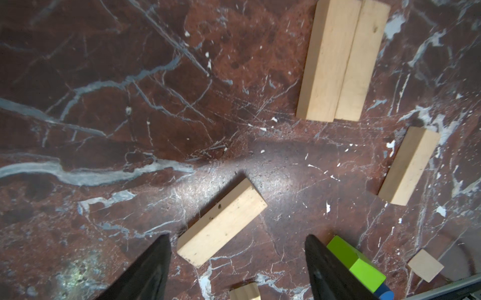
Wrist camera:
Picture this frame reflected across its horizontal center line. On which side of the plain light-wood plank at column 243, row 203, right or left, does the lime-green brick at column 348, row 254 land?
Answer: right
Which of the lime-green brick at column 348, row 254 or the plain light-wood plank at column 243, row 203 survives longer if the picture is cropped downward from its top?
Answer: the lime-green brick
A bar sliding in from the left side of the image would reach which one last, the plain light-wood plank at column 243, row 203 or the lime-green brick at column 348, row 254?
Answer: the lime-green brick
